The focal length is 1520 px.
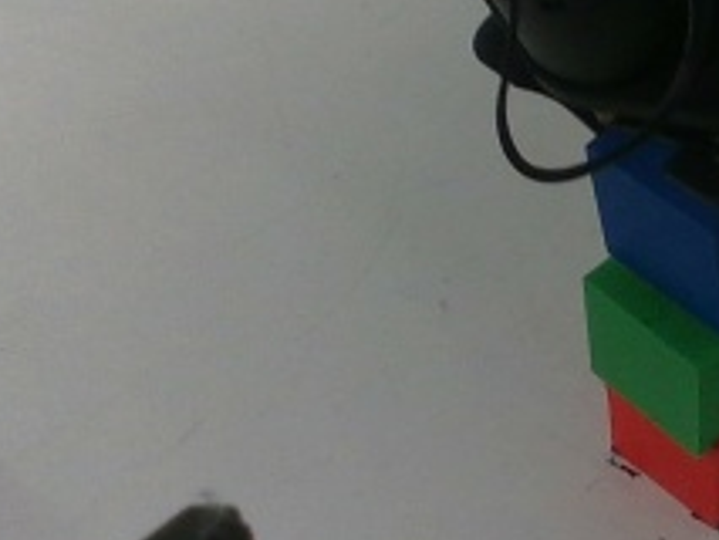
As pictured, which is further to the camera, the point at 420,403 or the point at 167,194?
the point at 167,194

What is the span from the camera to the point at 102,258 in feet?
2.016

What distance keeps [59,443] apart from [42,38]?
22.3 centimetres

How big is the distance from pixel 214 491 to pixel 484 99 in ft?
0.672

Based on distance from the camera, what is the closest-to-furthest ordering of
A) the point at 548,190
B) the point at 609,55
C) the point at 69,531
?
the point at 609,55 < the point at 69,531 < the point at 548,190

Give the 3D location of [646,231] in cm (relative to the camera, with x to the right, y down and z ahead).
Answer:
(7.7, -1.0, 40.9)

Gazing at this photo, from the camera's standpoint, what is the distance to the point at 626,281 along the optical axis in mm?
441

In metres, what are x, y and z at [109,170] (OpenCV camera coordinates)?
(-0.099, -0.041, 0.646)

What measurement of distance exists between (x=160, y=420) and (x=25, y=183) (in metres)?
0.141

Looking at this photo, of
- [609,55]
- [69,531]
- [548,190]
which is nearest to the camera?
[609,55]

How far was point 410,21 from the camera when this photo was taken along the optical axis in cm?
67.7

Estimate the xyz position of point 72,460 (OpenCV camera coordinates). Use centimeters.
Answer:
(-9.6, 6.5, 55.2)

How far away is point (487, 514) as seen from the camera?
507 mm

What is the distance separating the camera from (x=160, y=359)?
576 millimetres

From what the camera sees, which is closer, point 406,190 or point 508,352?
point 508,352

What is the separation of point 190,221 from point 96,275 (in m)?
0.041

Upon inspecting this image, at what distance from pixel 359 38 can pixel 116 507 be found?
240 mm

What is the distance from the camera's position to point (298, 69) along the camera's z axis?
66.8 cm

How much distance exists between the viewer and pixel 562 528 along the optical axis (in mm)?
499

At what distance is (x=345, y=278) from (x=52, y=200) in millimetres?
131

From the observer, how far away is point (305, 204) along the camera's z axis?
614 millimetres

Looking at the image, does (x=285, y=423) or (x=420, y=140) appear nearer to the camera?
(x=285, y=423)

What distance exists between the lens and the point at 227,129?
25.57 inches
